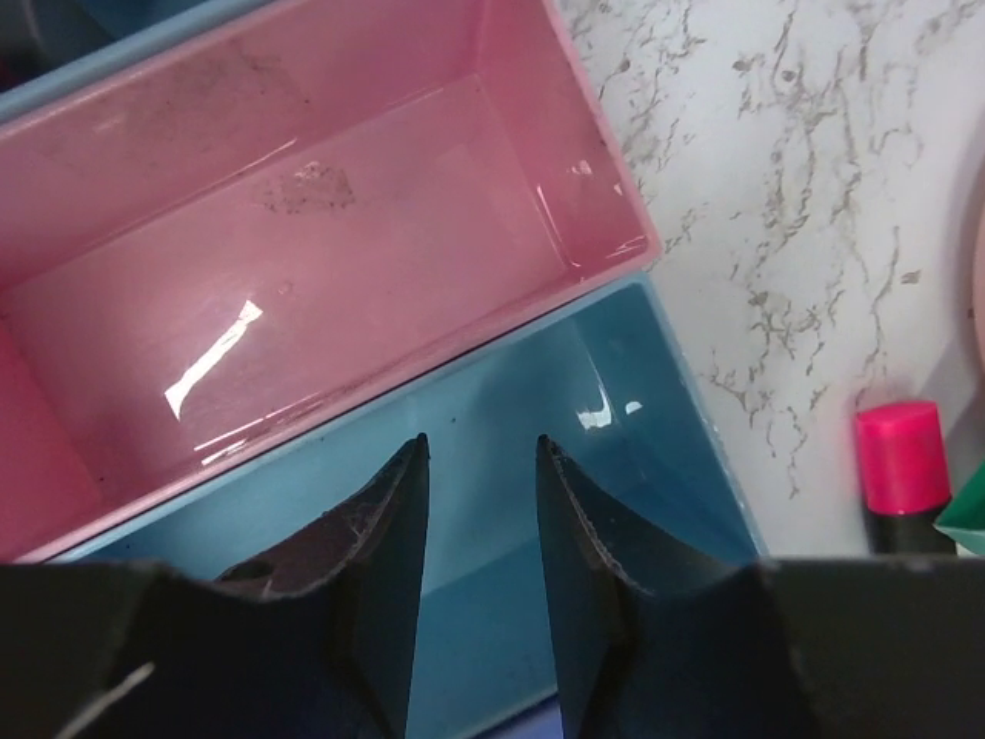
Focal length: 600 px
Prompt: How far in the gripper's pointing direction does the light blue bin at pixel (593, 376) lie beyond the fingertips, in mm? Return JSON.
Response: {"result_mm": 42}

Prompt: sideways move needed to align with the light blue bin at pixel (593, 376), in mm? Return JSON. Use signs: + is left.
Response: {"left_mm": -35}

